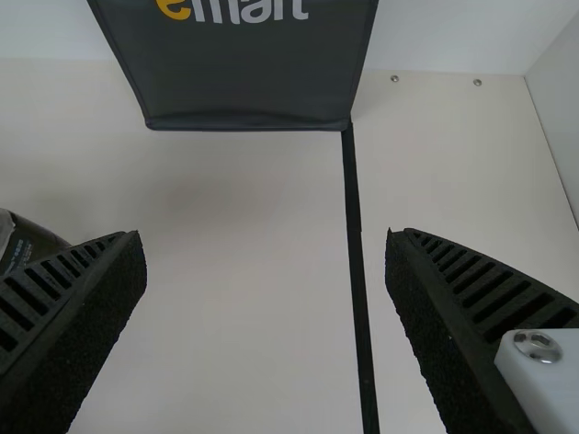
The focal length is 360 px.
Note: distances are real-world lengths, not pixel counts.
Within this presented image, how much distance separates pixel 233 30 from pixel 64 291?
0.359 m

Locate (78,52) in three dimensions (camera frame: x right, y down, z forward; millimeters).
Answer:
(-334, -260, 568)

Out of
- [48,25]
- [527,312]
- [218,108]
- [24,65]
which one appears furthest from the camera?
[24,65]

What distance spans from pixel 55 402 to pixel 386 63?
62.5 cm

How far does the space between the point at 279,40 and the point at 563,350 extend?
0.396m

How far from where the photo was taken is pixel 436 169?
20.37 inches

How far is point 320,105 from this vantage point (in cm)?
49.3

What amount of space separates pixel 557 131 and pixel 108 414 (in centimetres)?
69.3

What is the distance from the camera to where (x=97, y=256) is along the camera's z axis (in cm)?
9.8

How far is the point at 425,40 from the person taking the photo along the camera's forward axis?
0.547 m

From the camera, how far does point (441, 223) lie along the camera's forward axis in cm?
48.1

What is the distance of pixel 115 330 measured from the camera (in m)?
0.095

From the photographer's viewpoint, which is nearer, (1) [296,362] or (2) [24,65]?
(1) [296,362]

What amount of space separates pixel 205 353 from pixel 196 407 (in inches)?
2.14

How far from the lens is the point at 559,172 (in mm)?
526

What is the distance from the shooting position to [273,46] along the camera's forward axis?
39.5cm

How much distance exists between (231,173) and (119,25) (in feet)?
0.696

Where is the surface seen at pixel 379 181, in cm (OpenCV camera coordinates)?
(12.5, -4.9, 50.4)

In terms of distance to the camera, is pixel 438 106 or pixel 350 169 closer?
pixel 350 169

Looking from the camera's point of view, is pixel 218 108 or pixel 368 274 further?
pixel 218 108

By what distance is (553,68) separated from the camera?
53.9 cm

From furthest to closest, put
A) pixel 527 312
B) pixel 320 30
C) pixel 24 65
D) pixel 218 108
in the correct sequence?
pixel 24 65, pixel 218 108, pixel 320 30, pixel 527 312

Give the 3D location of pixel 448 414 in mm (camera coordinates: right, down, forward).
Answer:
(33, 41, 74)
